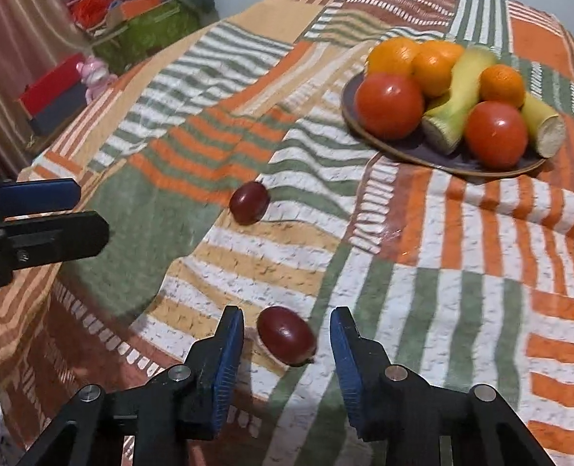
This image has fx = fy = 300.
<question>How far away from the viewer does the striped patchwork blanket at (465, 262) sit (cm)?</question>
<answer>13.8</answer>
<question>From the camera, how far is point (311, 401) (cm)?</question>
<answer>10.3</answer>
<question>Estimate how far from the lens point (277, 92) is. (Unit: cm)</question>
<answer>29.9</answer>
